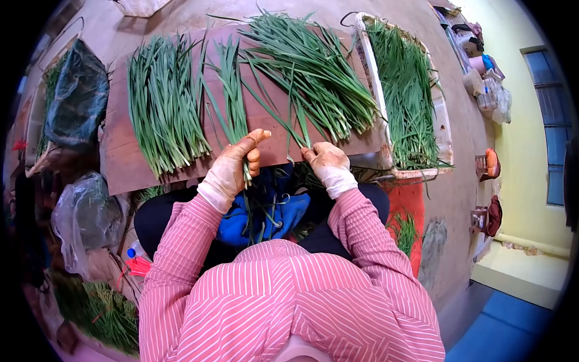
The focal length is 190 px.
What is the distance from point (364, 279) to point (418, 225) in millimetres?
1091

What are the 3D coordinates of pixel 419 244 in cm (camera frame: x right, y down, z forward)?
(89.5, 43.7, 101.6)

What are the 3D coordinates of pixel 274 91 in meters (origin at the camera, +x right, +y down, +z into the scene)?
(-0.035, -0.209, 0.407)

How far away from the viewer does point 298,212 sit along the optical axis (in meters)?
0.56

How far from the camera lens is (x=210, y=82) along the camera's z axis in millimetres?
373

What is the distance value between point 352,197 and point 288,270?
177mm

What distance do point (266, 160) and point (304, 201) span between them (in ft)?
0.62

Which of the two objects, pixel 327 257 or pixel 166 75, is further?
pixel 166 75

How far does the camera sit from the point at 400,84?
60.9 centimetres

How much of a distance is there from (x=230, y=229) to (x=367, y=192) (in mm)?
404

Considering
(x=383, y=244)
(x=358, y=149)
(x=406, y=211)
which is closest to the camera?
(x=383, y=244)

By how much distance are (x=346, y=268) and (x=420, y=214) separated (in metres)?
1.09

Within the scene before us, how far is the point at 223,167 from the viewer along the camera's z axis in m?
0.29

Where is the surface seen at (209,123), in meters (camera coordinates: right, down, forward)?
(-0.179, -0.128, 0.380)

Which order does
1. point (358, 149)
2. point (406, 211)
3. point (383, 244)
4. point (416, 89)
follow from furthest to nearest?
point (406, 211) → point (416, 89) → point (358, 149) → point (383, 244)

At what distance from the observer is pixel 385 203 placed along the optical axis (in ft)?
1.31

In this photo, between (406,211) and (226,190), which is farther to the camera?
(406,211)

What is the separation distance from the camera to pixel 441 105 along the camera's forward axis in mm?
613

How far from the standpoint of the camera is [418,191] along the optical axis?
100.5 cm

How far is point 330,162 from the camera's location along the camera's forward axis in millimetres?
351

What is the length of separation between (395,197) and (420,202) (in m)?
0.27

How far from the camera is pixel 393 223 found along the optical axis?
956 millimetres

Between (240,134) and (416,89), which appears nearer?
(240,134)
